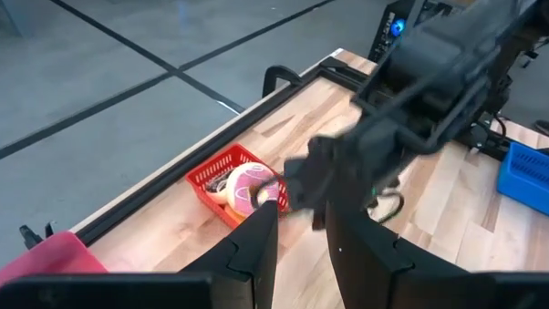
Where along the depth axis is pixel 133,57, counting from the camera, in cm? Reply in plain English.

Seen from the camera, pixel 133,57 lies at a depth of 238.1 cm.

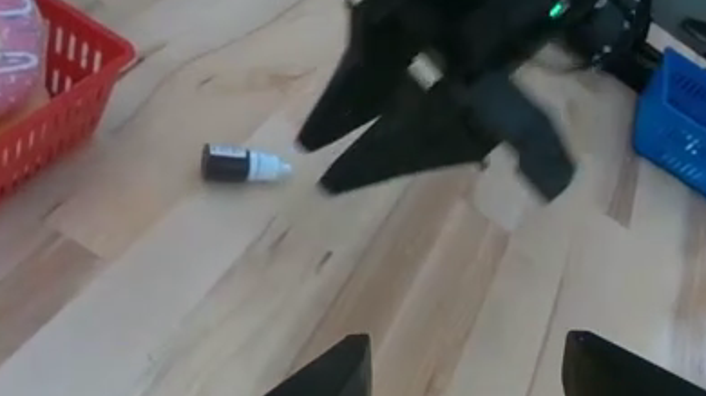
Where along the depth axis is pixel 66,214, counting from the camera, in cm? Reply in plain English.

Seen from the camera, pixel 66,214 lies at a depth of 30.2 cm.

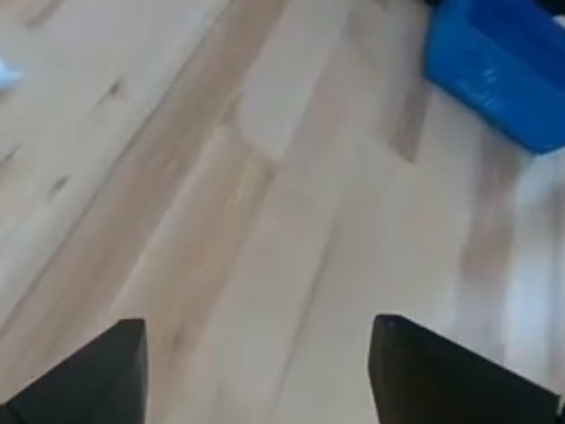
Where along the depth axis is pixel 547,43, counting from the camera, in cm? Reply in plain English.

Seen from the camera, pixel 547,43 lies at a depth of 61.9 cm.

